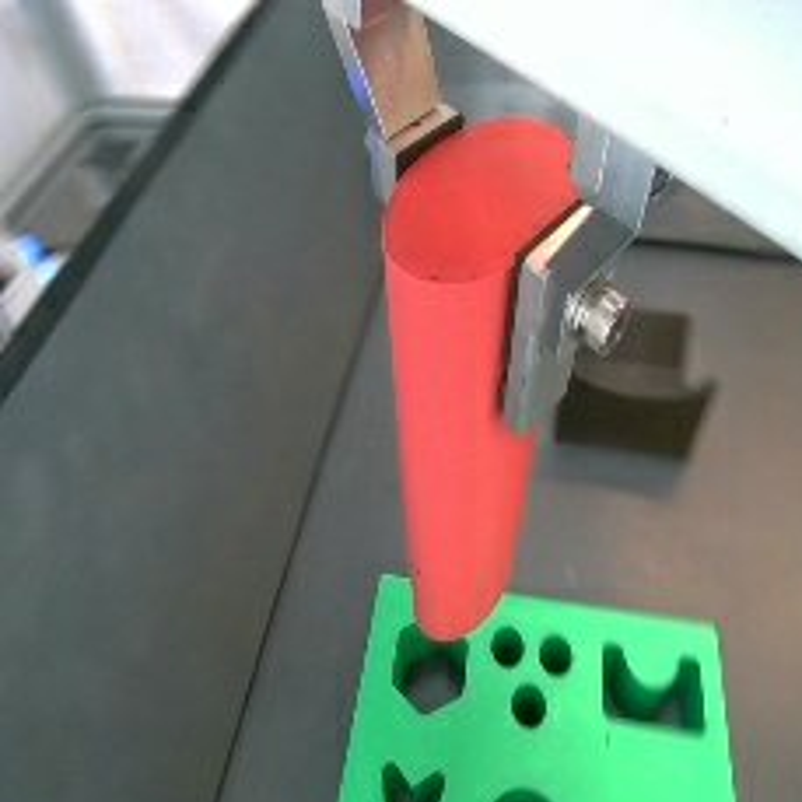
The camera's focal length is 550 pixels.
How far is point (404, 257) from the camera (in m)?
0.13
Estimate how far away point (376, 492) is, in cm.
48.9
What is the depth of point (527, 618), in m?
0.37
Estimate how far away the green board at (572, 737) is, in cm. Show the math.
Real span ≈ 22.9 cm
Edge pixels: (351, 737), (726, 737)
Span in the image = 726 − 351 = 375 px
Distance = focal length × real span / span in the image = 550 × 22.9 / 375 = 33.6 cm
